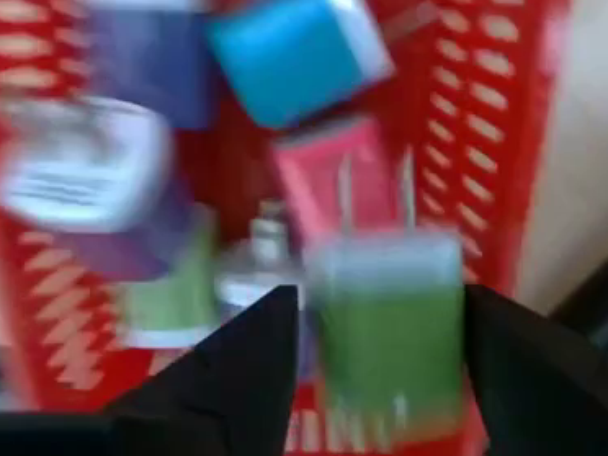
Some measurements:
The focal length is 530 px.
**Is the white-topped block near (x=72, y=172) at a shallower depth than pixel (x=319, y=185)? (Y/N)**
Y

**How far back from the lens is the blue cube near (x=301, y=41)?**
around 118 mm

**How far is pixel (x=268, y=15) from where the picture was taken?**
around 117 mm

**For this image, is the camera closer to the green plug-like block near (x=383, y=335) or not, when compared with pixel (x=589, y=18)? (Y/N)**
Y

